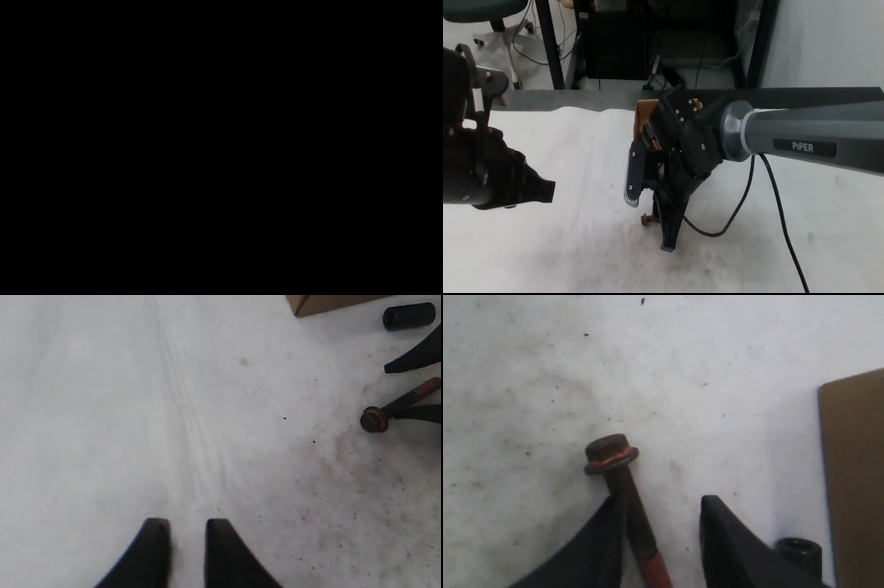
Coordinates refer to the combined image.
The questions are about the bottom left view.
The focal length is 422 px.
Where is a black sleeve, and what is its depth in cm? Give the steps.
Position in the image: (409, 315)
Edges: (407, 304), (411, 328)
Size in pixels = √((411 - 407)² + (328 - 304)²) = 24 px
Physical size ≈ 1.9 cm
Distance from the camera = focal length × physical size / size in pixels = 422 × 1.9 / 24 = 33.4 cm
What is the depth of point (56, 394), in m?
0.315
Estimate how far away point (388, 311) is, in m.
0.336
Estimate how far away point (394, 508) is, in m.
0.293
